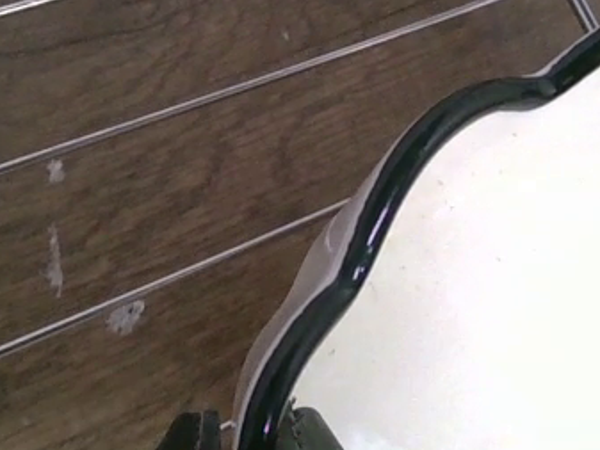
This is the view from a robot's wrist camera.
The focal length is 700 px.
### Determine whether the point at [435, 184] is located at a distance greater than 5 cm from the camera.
Yes.

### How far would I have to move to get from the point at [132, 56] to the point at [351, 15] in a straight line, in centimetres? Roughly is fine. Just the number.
6

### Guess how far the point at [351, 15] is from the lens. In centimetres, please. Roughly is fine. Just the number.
18

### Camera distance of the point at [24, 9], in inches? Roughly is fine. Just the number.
6

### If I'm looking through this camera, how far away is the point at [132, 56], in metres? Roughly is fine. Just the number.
0.16

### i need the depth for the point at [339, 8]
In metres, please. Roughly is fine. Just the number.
0.18

